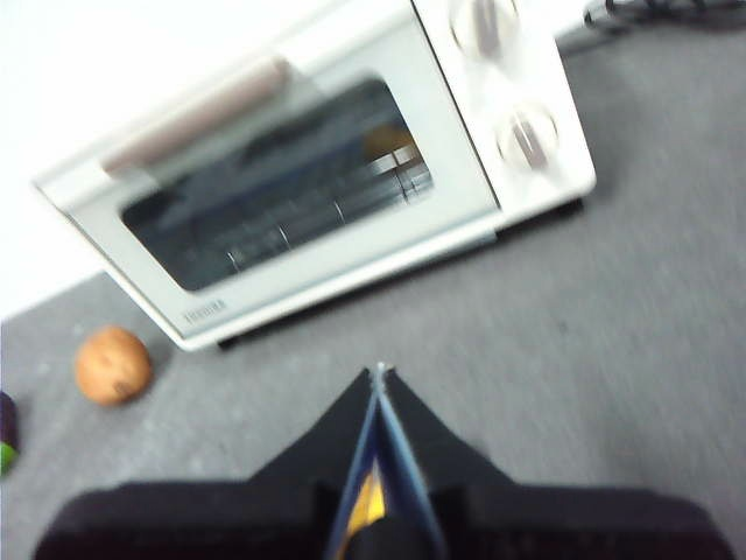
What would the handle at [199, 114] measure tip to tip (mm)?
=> 133mm
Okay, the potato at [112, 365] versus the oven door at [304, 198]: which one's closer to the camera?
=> The oven door
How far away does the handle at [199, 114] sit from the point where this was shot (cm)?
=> 31.7cm
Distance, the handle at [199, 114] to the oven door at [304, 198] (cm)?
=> 8.9cm
